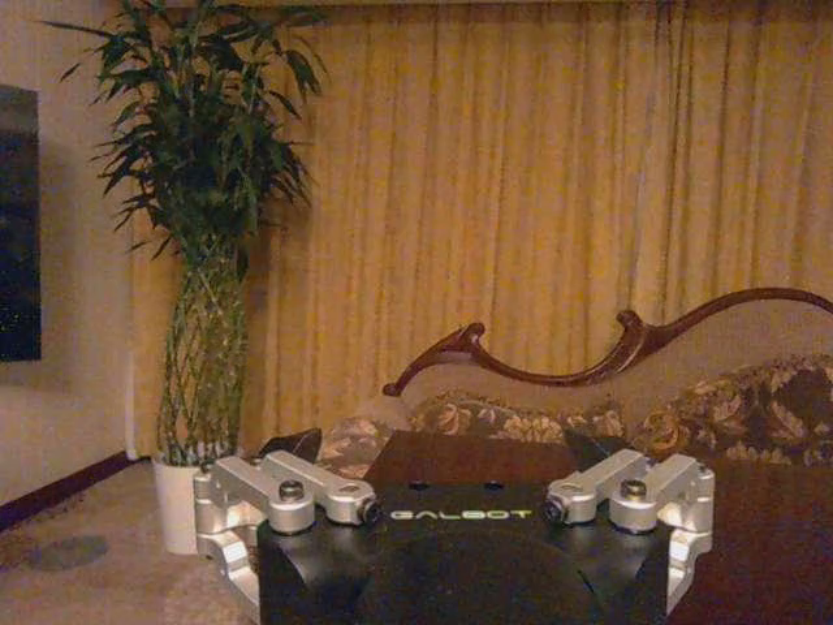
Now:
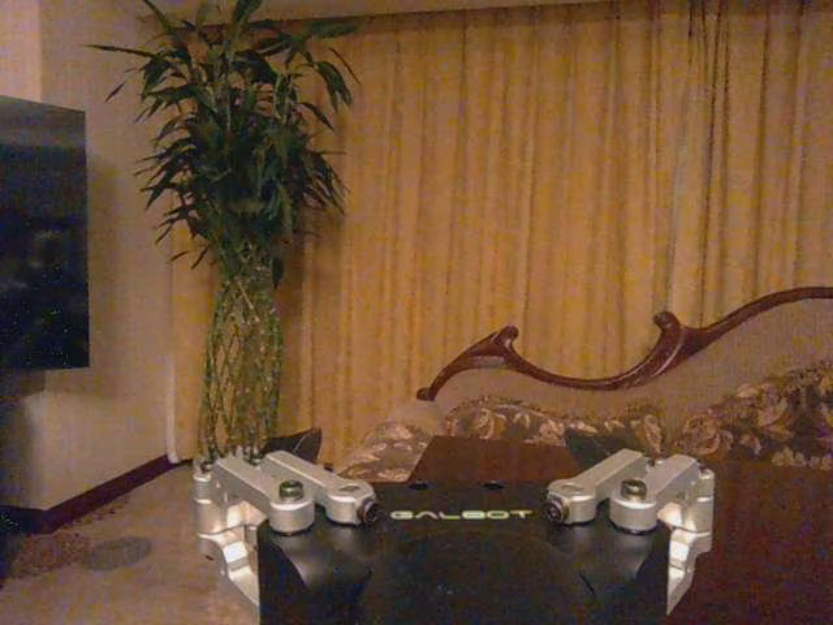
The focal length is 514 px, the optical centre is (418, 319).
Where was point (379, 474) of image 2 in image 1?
[341, 470]
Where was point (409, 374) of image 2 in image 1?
[376, 369]
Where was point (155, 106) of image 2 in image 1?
[114, 89]
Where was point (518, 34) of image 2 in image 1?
[489, 31]
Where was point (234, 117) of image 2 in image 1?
[198, 104]
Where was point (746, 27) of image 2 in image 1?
[708, 34]
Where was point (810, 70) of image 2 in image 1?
[767, 79]
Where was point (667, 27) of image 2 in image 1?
[634, 30]
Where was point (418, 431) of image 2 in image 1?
[383, 427]
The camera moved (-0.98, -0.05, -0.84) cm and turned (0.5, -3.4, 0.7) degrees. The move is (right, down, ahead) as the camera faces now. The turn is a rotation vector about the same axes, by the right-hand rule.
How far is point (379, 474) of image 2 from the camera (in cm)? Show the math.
Match in image 1: (341, 470)
Lens distortion: small
Without the rotation = (341, 470) rotated by (-0.5, 3.4, -0.7) degrees = (374, 475)
Parallax in x = 374 - 379 = -5 px, too small to triangulate
Depth ≈ 118.7 cm
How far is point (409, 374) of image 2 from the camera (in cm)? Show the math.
Match in image 1: (376, 369)
Lens distortion: small
Without the rotation = (376, 369) rotated by (-0.5, 3.4, -0.7) degrees = (407, 374)
Parallax in x = 407 - 409 = -2 px, too small to triangulate
Depth ≈ 258.1 cm
